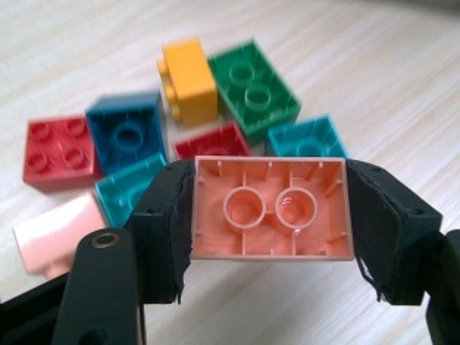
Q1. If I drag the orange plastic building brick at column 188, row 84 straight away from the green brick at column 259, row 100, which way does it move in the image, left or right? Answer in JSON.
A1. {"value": "left"}

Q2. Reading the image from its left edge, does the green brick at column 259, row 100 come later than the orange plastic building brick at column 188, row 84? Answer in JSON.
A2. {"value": "yes"}

